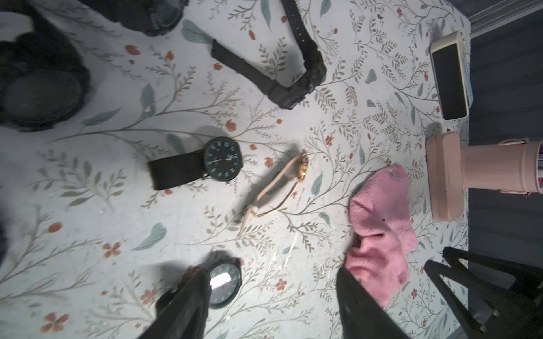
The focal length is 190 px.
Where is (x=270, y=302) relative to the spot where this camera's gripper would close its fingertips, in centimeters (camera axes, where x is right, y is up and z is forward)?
(-0.1, -9.3, 12.5)

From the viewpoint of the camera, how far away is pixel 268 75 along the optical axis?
0.217 m

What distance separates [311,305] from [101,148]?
280 millimetres

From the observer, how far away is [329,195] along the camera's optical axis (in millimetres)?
261

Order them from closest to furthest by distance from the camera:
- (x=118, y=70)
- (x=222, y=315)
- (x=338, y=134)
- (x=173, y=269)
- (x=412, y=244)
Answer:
(x=118, y=70), (x=173, y=269), (x=222, y=315), (x=338, y=134), (x=412, y=244)

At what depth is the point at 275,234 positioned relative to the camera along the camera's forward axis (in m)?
0.223

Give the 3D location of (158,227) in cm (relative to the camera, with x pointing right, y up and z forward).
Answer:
(-9.9, -4.8, 16.8)

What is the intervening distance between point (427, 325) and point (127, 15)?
0.642 metres

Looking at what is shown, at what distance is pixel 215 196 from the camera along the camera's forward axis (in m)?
0.192

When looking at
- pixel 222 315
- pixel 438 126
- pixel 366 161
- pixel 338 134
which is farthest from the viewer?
pixel 438 126

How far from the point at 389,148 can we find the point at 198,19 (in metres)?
0.324

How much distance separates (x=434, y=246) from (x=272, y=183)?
41.8 cm

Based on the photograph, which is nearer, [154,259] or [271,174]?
[154,259]

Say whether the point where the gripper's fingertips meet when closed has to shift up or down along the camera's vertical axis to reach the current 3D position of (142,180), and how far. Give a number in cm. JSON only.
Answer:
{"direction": "up", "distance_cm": 4.1}

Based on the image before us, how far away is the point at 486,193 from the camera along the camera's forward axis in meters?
0.494

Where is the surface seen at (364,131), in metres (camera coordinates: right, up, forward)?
(0.146, 0.055, 0.295)

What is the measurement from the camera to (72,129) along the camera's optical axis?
0.463 ft

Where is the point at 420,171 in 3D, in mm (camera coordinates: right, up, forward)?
(295, -3, 374)

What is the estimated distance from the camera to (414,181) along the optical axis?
36.3 cm

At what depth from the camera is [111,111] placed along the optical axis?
0.152m

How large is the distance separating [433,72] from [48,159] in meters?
0.585

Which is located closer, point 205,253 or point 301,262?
point 205,253

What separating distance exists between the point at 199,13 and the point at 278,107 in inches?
4.45

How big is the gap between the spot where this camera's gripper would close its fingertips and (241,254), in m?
0.118

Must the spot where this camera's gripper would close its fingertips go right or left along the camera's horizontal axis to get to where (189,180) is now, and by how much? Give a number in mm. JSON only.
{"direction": "left", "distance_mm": 67}

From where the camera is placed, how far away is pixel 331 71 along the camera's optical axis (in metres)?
0.261

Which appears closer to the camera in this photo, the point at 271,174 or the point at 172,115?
the point at 172,115
